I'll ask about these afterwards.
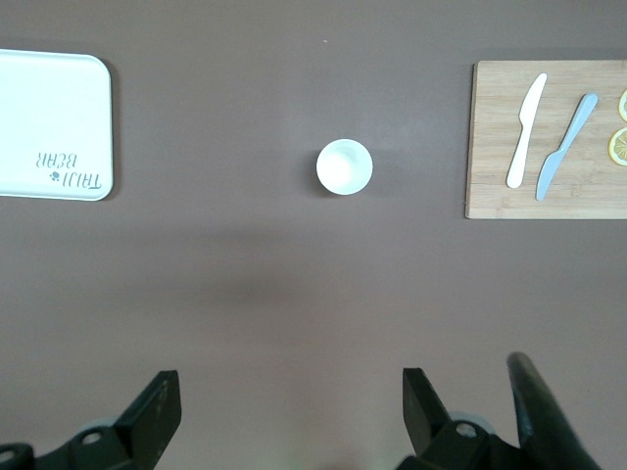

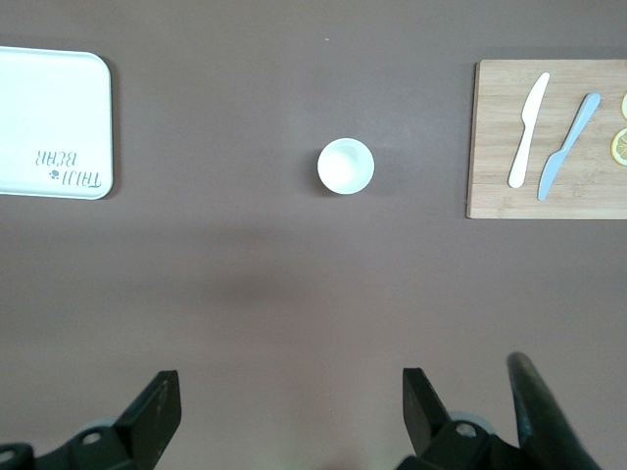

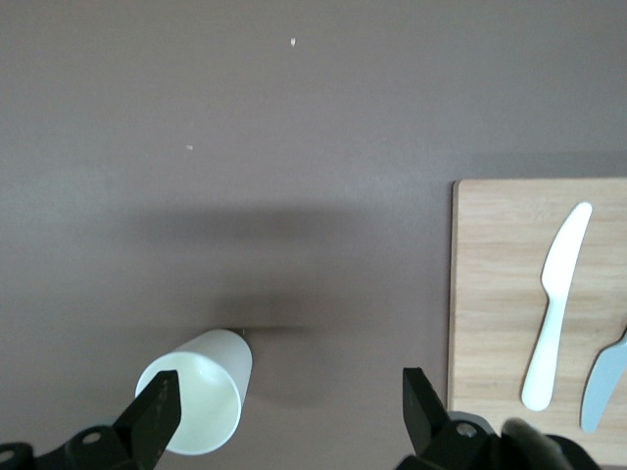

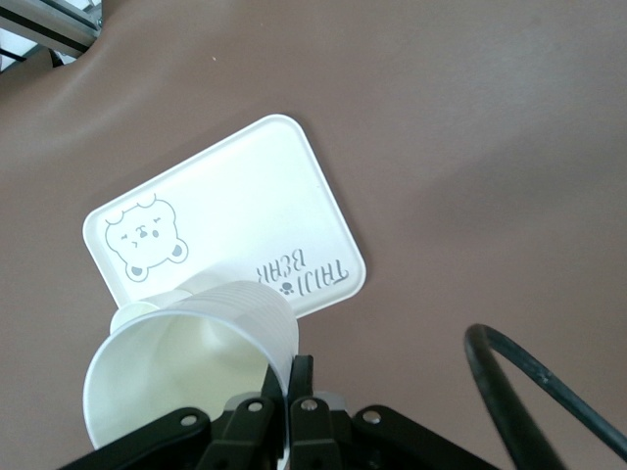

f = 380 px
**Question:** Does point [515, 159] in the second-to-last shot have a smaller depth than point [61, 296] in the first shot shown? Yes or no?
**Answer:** Yes.

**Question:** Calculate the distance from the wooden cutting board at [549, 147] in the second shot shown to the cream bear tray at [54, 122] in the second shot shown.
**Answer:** 30.3 inches.

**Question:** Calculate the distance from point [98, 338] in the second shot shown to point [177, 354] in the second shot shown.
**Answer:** 5.5 inches.

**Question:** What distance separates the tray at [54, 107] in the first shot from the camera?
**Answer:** 23.2 inches.

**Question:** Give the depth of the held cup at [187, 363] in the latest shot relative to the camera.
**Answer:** 7.9 inches.

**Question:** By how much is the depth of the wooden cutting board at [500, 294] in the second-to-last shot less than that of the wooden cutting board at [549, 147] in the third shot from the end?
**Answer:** 10.5 inches.

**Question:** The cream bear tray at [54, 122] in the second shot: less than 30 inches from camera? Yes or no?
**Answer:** Yes.

